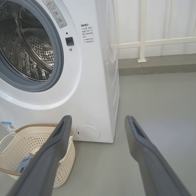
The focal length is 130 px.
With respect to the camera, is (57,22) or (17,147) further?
(17,147)

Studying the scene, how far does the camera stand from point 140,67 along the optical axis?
1069 millimetres

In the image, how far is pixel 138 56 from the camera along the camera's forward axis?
1.16 m

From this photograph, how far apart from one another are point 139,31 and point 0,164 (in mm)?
1152

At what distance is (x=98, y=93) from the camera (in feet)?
1.45

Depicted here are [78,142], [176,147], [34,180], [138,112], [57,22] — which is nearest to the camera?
[34,180]

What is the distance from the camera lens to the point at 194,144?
0.54 metres

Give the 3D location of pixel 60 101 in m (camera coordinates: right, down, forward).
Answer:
(-0.143, 0.013, 0.509)

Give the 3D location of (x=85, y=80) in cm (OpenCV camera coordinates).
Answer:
(-4.1, -5.6, 42.1)

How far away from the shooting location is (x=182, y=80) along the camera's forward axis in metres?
0.96

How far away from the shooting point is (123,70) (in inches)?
43.08

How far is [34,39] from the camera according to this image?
24.50 inches

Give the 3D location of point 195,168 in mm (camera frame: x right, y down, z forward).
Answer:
(338, 247, 468)

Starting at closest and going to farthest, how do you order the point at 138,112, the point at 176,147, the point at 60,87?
the point at 60,87
the point at 176,147
the point at 138,112

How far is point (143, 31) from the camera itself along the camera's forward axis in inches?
38.89

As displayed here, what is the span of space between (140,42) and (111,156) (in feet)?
2.84

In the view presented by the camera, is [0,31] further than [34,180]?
Yes

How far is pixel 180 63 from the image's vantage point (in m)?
1.05

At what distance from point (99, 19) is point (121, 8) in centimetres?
79.5

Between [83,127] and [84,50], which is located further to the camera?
[83,127]

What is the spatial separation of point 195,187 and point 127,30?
101.6cm

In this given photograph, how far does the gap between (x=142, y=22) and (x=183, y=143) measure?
0.82 m

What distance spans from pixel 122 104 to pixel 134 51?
1.836 feet
